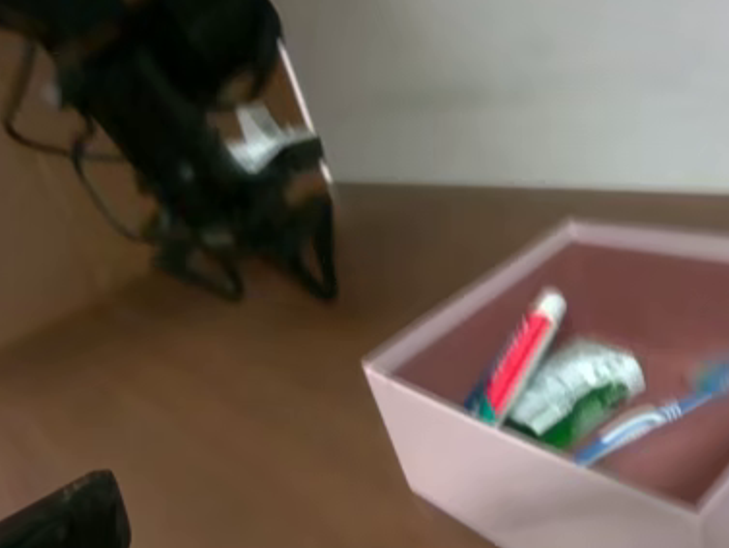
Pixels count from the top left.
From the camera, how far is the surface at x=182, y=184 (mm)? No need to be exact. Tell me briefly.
Estimated at 408mm.
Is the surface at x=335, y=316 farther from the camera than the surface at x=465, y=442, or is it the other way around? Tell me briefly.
I think the surface at x=335, y=316.
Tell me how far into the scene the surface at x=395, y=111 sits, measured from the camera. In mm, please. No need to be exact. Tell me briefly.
It's roughly 946mm from the lens.
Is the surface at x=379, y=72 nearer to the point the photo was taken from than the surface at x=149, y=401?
no
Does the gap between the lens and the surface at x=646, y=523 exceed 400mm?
no
